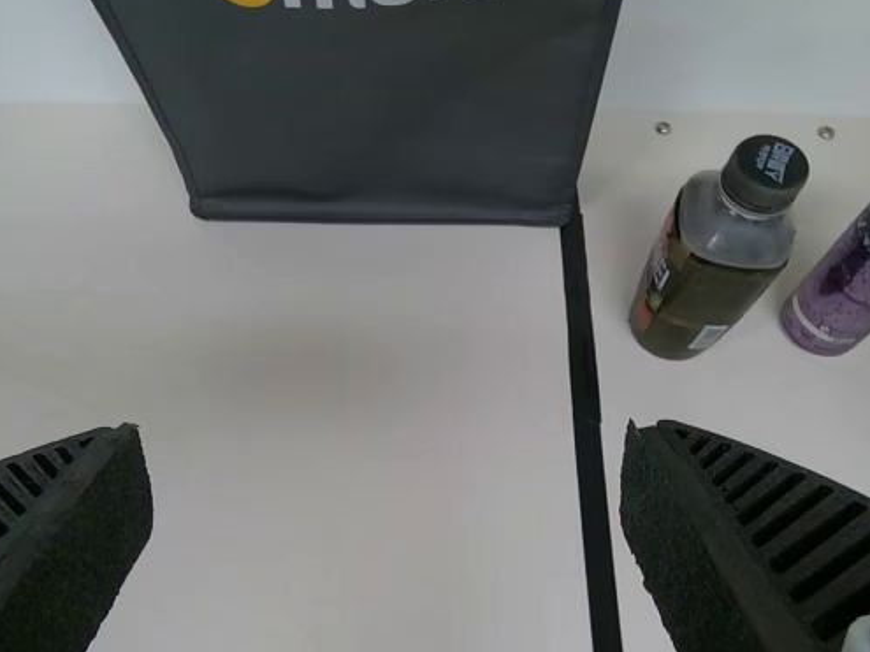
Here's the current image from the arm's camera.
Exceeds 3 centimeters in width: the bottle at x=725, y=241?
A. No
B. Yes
B. Yes
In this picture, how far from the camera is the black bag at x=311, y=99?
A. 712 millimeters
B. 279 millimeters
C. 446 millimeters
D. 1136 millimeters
C. 446 millimeters
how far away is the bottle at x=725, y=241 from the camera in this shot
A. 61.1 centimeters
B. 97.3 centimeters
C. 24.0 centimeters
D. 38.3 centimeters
D. 38.3 centimeters
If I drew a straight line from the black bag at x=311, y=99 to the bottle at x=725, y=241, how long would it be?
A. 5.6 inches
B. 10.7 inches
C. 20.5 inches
B. 10.7 inches
